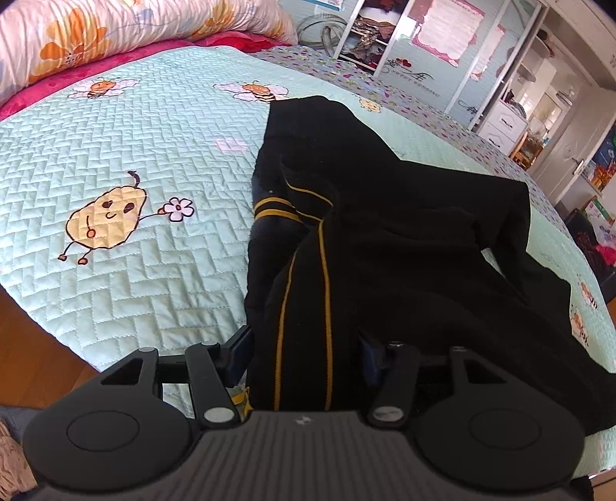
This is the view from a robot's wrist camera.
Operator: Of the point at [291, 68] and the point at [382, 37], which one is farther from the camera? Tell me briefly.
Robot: The point at [382, 37].
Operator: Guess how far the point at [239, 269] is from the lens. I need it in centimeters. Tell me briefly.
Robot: Looks like 22.8 cm.
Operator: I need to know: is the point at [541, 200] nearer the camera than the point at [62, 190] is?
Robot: no
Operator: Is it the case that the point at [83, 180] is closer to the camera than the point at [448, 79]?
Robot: yes
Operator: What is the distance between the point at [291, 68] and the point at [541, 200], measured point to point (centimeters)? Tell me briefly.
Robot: About 130.3 cm apart.
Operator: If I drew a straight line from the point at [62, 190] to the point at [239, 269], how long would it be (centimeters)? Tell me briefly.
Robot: Close to 21.0 cm.
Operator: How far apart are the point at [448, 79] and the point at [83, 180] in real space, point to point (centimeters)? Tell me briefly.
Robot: It's about 253.2 cm.
